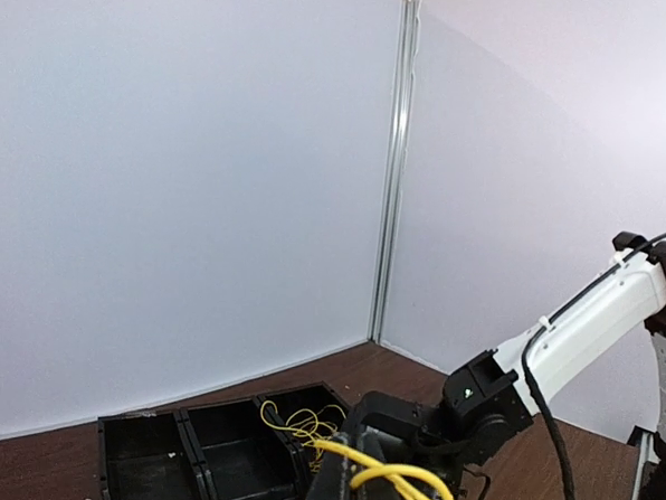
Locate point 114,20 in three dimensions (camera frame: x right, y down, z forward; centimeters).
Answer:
(-33.9, -35.1, 43.9)

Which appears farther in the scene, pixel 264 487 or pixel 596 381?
pixel 596 381

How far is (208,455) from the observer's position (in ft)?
1.584

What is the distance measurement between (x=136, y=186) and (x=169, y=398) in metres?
0.394

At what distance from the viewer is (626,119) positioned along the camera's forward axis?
1.734 feet

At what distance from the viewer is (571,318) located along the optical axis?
28.7cm

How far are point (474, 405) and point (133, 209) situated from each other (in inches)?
21.35

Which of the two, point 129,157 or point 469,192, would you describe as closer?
point 129,157

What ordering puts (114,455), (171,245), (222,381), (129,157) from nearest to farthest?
(114,455) → (129,157) → (171,245) → (222,381)

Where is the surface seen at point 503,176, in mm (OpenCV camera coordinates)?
(362, -159, 735)

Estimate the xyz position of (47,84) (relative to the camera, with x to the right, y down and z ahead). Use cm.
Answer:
(-41.3, -23.8, 40.0)

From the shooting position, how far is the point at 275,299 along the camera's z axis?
2.535 feet

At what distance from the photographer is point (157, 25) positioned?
1.599ft

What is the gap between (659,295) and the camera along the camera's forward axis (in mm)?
250

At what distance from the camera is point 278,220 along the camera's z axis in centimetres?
74.1

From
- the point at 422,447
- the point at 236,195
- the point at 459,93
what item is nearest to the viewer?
the point at 422,447

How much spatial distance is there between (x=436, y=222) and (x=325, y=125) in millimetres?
342

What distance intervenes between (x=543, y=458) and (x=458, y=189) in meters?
0.588

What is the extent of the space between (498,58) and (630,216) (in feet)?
1.447

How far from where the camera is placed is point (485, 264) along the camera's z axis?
77.8 cm

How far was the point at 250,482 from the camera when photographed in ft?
1.450

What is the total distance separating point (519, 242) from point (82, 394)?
0.883 m
